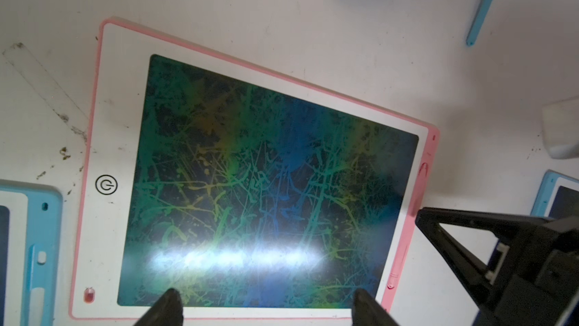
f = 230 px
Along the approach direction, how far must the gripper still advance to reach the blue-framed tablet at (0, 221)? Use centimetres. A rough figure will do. approx. 5 centimetres
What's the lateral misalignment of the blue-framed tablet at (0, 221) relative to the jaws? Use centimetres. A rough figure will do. 16 centimetres to the left
